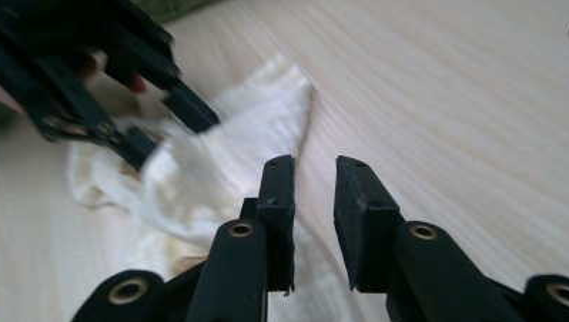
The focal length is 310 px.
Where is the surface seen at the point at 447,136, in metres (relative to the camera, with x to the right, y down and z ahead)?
(0.104, -0.016, 0.198)

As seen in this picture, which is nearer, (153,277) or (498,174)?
(153,277)

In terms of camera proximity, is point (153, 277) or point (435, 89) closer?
point (153, 277)

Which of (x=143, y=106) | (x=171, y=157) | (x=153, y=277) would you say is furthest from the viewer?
(x=143, y=106)

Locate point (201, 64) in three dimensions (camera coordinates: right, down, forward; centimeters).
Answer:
(-7.2, -8.3, 26.7)

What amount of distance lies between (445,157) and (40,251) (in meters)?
0.254

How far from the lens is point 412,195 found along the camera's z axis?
0.178 metres

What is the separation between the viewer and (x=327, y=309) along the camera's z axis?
0.151 metres

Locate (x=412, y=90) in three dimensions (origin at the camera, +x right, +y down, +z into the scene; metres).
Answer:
(0.092, -0.051, 0.223)

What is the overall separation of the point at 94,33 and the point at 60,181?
0.109 meters

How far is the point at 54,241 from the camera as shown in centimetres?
18.9

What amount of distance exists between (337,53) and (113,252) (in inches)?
8.49

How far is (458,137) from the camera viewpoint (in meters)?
0.197

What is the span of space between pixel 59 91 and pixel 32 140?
0.392 ft

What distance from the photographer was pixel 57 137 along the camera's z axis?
0.154 m

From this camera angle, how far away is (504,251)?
156 mm

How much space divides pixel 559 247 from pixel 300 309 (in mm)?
133

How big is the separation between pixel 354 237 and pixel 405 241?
1.6 centimetres

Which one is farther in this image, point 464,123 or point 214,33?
point 214,33

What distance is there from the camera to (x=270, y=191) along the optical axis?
82mm

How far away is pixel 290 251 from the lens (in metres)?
0.077

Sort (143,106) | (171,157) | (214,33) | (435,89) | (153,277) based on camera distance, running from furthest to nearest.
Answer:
(214,33), (143,106), (435,89), (171,157), (153,277)

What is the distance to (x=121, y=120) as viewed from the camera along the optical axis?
9.45 inches
